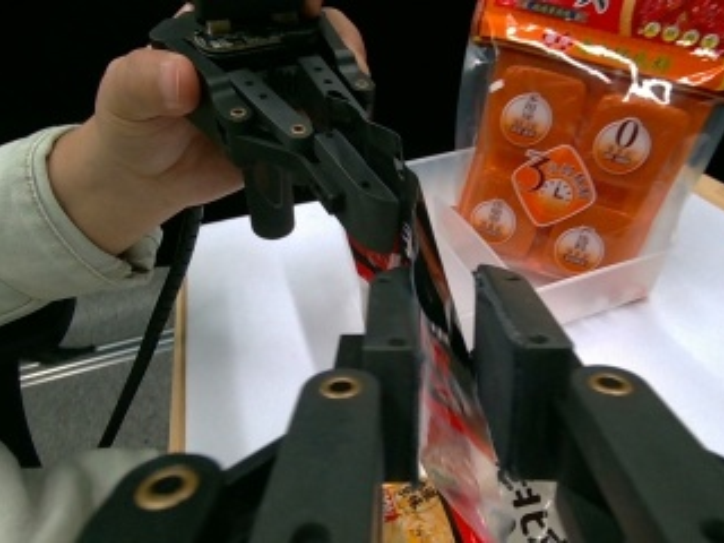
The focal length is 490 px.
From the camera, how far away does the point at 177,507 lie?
0.05m

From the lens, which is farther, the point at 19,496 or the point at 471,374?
the point at 19,496

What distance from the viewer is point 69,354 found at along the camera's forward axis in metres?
1.40

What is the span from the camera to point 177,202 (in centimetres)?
27.8

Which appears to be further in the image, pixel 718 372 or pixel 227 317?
pixel 227 317

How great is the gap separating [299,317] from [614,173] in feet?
0.84

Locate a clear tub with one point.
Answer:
(589, 292)

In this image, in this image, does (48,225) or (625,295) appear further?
(625,295)

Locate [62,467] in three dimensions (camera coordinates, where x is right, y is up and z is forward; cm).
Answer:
(-22.5, -14.7, 38.7)

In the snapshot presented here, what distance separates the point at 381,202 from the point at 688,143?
27.2cm

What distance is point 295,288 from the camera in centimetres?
42.7

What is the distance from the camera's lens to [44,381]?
1325 mm

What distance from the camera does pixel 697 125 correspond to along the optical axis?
301 millimetres

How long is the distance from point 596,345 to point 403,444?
0.30 m

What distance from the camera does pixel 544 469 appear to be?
80 mm

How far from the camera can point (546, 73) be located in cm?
32.7

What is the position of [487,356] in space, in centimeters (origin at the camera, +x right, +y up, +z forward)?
(2.3, -1.6, 9.0)
